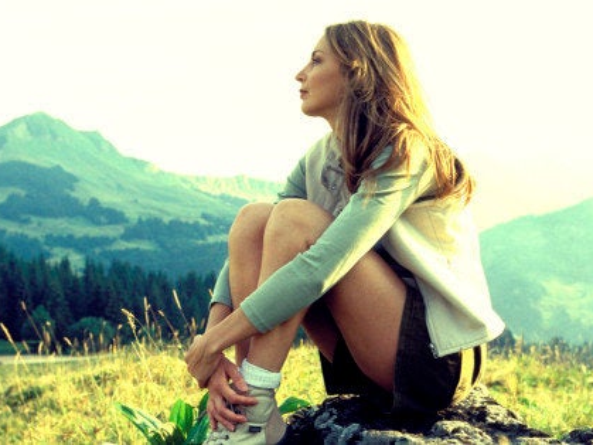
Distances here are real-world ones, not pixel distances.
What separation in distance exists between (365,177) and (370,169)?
50mm

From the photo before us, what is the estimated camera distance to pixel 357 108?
335cm

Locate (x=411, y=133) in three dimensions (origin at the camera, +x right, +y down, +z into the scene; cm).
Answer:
(48, -37, 325)

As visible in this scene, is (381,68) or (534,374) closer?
(381,68)

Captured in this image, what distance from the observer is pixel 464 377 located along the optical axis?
3.48 metres

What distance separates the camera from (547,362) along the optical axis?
34.0 feet

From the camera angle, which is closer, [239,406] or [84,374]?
[239,406]

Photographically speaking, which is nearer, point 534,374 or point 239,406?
point 239,406

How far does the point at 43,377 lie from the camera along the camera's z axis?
10.00 metres

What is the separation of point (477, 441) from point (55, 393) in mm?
6350

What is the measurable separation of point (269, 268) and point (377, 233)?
1.58ft

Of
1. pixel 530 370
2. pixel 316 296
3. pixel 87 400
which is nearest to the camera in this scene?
pixel 316 296

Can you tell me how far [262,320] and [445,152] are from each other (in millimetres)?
1070

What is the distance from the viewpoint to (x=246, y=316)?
10.4 ft

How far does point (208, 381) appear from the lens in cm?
335

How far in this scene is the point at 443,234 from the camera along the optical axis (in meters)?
3.32

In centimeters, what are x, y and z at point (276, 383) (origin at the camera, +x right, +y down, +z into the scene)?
(-8, 68, 330)

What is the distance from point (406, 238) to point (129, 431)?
3.32 m

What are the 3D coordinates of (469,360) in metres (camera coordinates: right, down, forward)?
(0.77, 0.61, 3.49)

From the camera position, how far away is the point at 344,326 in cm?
335

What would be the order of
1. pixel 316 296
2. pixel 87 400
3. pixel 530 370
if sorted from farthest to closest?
pixel 530 370 → pixel 87 400 → pixel 316 296

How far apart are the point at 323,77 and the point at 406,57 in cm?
38

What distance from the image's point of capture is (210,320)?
3.78 m
